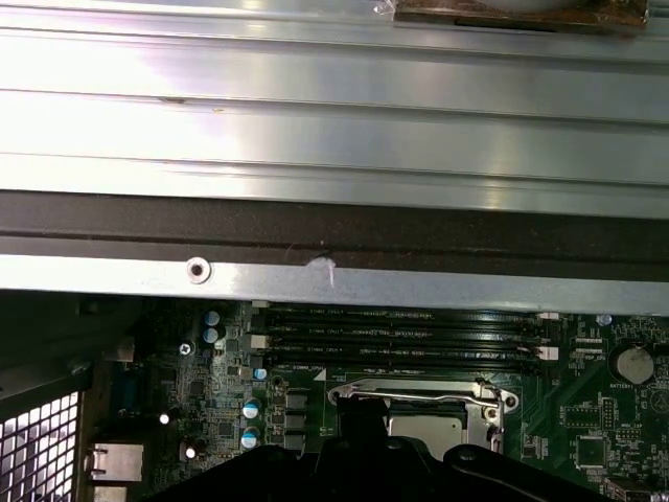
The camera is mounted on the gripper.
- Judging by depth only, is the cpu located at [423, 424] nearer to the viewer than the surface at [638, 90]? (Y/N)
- Y
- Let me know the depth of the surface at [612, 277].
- about 7.8 cm
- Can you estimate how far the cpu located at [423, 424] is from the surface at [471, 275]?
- about 16.0 cm
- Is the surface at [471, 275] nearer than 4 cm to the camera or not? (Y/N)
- N
